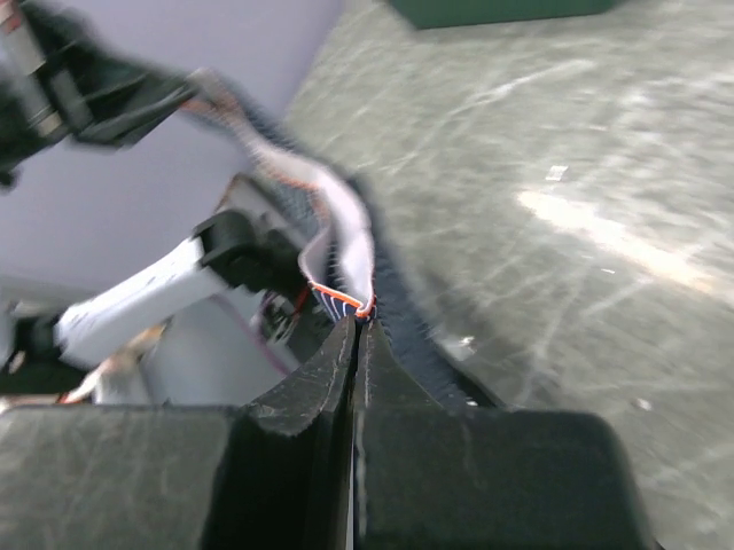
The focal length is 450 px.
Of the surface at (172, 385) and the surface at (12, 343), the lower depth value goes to the surface at (12, 343).
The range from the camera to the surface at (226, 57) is 28 inches.
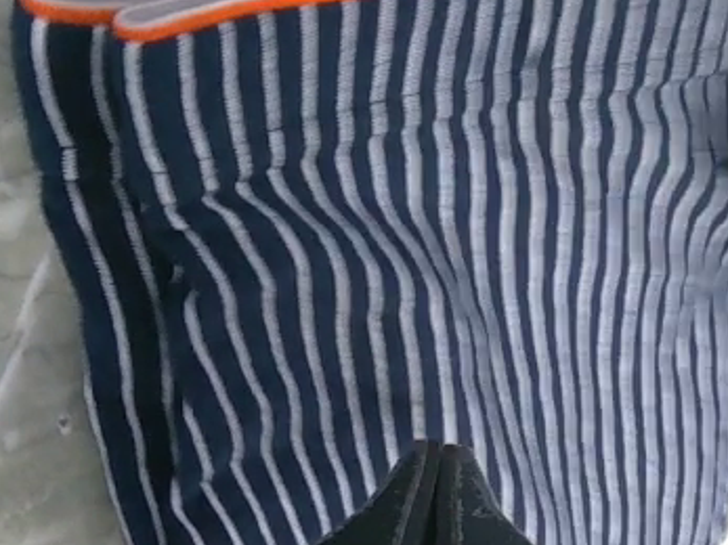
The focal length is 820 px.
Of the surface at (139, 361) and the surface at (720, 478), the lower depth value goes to the surface at (139, 361).
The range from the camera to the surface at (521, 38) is 6 inches.
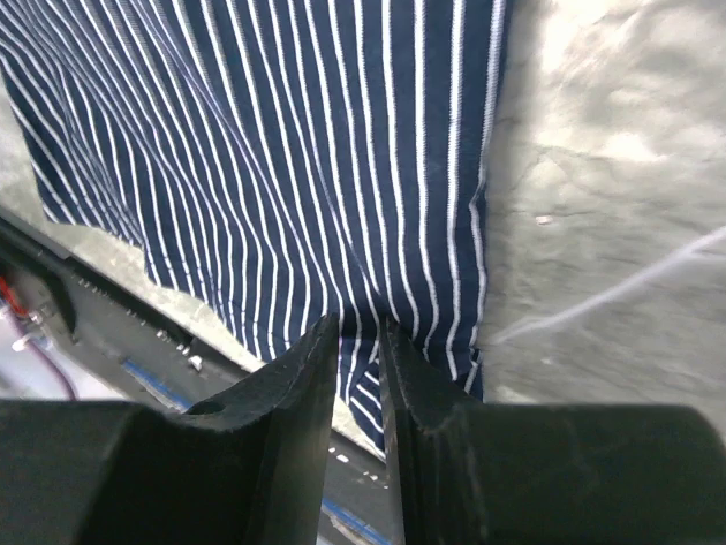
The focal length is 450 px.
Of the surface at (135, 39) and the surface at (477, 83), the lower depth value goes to the surface at (477, 83).
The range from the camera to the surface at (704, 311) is 4 inches.
